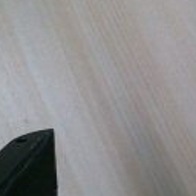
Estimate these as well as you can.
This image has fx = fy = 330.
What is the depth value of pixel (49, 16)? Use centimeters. 18.3cm.
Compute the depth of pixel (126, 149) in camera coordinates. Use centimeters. 15.6cm.
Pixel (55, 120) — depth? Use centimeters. 16.7cm.
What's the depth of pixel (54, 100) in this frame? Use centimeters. 17.0cm.
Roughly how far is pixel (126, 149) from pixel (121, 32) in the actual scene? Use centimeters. 5.9cm.
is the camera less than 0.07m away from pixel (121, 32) No.
